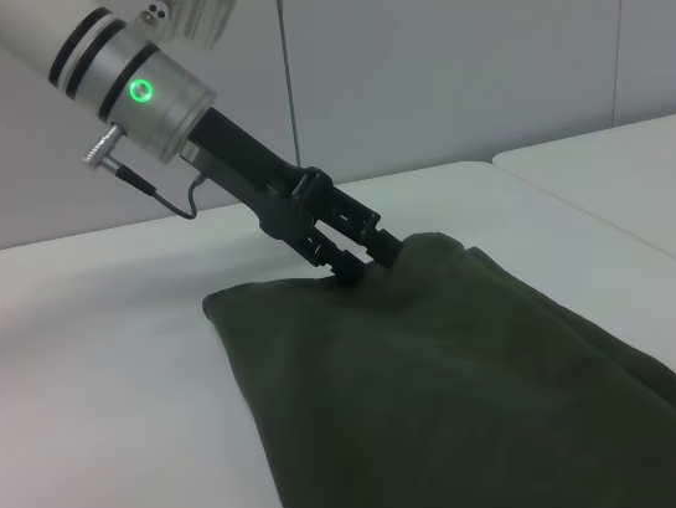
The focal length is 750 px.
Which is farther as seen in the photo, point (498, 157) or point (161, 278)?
point (498, 157)

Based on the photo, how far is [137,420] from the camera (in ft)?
1.433

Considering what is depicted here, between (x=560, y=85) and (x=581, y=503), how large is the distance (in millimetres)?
602

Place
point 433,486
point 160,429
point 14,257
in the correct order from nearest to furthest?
point 433,486 < point 160,429 < point 14,257

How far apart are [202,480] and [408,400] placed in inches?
4.59

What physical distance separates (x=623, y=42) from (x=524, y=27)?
13.6 centimetres

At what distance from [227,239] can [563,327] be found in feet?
1.059

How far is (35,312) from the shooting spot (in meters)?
0.577

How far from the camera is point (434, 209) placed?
69.8 centimetres

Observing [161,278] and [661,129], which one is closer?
[161,278]

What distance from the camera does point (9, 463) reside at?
0.413 metres

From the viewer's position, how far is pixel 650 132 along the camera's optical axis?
2.786ft

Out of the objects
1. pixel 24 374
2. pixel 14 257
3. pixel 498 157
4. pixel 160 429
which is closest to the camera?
pixel 160 429

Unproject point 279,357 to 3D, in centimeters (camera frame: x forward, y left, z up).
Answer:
(47.3, 3.7, -6.5)

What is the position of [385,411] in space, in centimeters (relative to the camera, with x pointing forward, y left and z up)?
(41.0, -2.6, -8.6)

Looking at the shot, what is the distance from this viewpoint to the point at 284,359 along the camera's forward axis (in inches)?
18.42

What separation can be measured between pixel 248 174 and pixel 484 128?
0.400 meters

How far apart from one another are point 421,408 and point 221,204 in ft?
1.328

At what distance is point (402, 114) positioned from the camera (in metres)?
0.784

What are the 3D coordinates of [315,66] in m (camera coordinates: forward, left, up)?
(0.730, 0.022, 0.182)

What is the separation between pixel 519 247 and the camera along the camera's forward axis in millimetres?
603

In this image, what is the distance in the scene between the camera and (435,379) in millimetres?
432

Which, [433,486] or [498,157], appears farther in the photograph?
[498,157]
